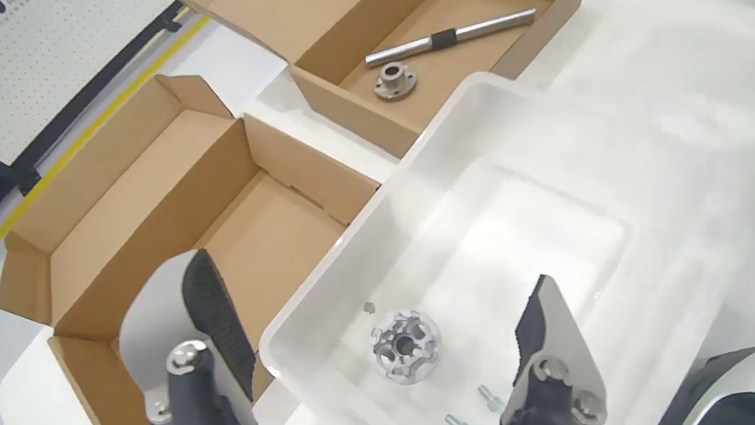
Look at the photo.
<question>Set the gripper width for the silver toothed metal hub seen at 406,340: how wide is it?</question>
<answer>59 mm</answer>
